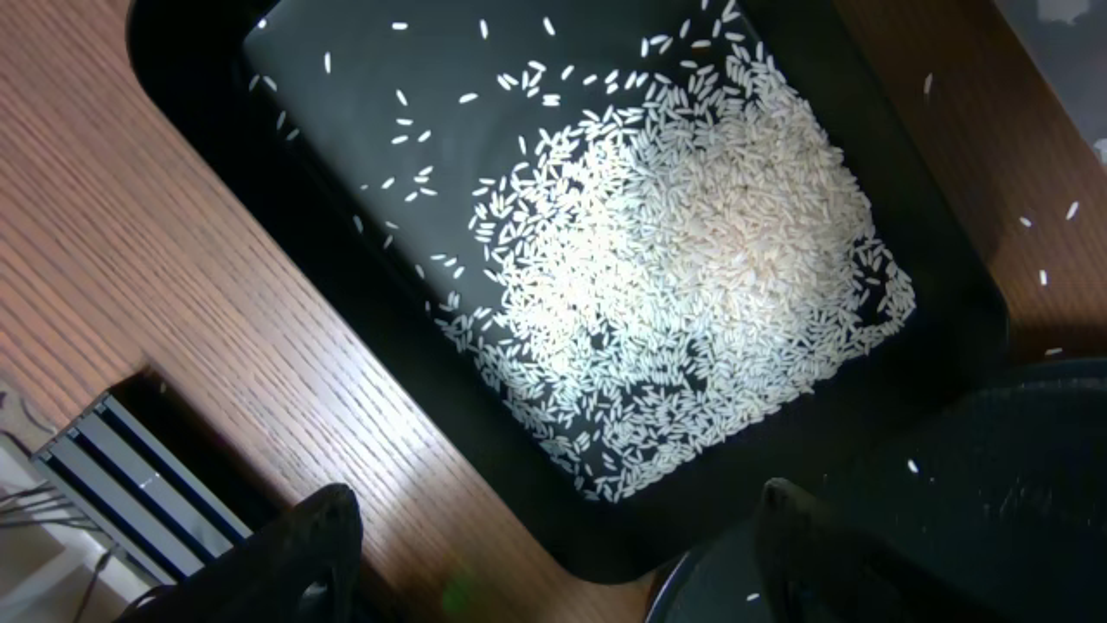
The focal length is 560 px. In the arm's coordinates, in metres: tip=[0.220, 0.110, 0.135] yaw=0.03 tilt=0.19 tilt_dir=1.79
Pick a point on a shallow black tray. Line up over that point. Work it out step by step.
Shallow black tray: at (329, 243)
Where the gripper would land: (566, 302)
Error right in the picture ≈ -0.093 m
Error up in the picture ≈ 0.025 m
Picture right, in the arm's axes = (cos(yaw), sin(yaw)) = (cos(0.03), sin(0.03)) = (1.000, 0.030)
Picture up, in the arm's axes = (-sin(yaw), cos(yaw)) = (-0.030, 1.000)
Move = error right × picture right + error up × picture up = -0.093 × (1.000, 0.030) + 0.025 × (-0.030, 1.000) = (-0.094, 0.022) m
New position = tip + move = (0.220, 0.110) + (-0.094, 0.022) = (0.126, 0.132) m
Length of the move = √((-0.094)² + 0.022²) = 0.097 m
Lined up already (within 0.02 m)? 0.097 ≥ 0.02, so no
